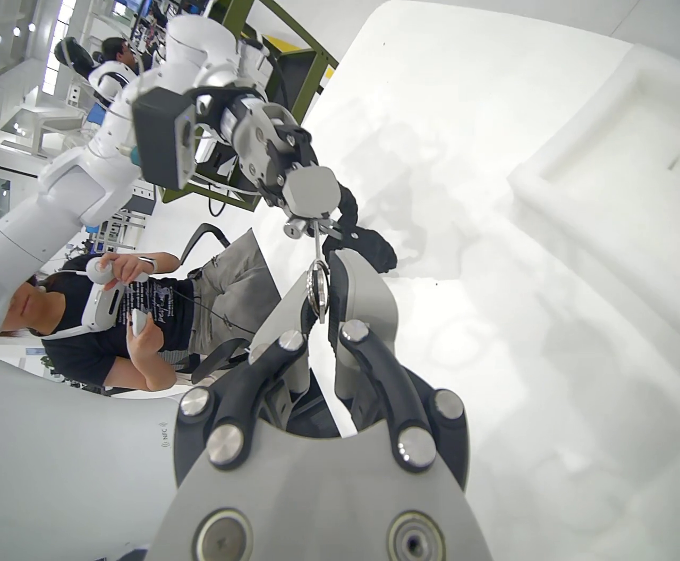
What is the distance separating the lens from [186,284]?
3.071ft

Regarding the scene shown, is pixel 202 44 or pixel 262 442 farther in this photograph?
pixel 202 44

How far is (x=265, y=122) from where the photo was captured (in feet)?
0.73

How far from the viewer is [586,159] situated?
22.7 cm

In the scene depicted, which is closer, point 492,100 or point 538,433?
point 538,433

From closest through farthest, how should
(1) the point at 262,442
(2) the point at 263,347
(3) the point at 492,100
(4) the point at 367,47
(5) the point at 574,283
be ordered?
(1) the point at 262,442 < (2) the point at 263,347 < (5) the point at 574,283 < (3) the point at 492,100 < (4) the point at 367,47

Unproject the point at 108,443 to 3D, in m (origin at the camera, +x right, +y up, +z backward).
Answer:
(-0.304, -0.233, -0.319)

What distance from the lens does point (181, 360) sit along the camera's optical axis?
0.90 m

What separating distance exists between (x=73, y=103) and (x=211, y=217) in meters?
3.70

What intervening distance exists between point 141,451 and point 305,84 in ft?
3.58

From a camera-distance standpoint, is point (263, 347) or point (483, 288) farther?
point (483, 288)

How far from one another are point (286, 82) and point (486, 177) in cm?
110.1

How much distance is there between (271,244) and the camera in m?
0.63

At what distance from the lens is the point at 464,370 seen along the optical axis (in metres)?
0.29

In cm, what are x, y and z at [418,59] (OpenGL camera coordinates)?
(14.2, 35.0, -39.9)

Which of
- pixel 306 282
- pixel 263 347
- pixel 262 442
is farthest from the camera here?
pixel 306 282

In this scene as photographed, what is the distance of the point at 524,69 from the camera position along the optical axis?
28.8 cm

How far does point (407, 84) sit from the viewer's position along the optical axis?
40.8 centimetres

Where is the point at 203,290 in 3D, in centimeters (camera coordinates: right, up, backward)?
(-47.9, -7.3, -93.6)

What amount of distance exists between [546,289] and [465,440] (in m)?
0.27

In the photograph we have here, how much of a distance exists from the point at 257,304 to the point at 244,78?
2.076ft

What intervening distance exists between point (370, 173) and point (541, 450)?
0.43 m

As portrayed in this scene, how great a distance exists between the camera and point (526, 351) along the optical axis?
255mm
